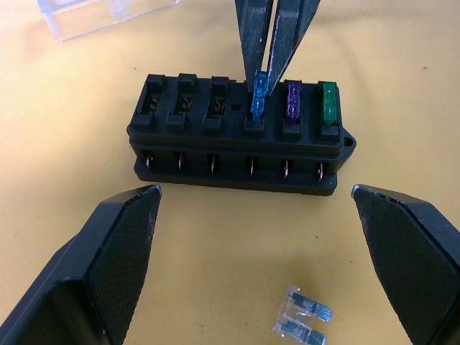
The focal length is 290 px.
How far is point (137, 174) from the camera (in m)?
0.14
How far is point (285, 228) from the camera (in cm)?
12.8
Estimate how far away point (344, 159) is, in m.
0.13
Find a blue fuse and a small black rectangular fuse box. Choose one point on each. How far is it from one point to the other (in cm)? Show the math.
Blue fuse: at (261, 83), depth ≈ 11.4 cm
Small black rectangular fuse box: at (194, 133), depth ≈ 12.1 cm
Difference across the image ≈ 3.3 cm
Depth difference = 12.1 - 11.4 = 0.7 cm
Total distance = sqrt(difference across the image^2 + depth difference^2) = sqrt(3.3^2 + 0.7^2) = 3.4 cm
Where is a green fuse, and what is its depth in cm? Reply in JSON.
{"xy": [329, 102], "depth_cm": 12.0}
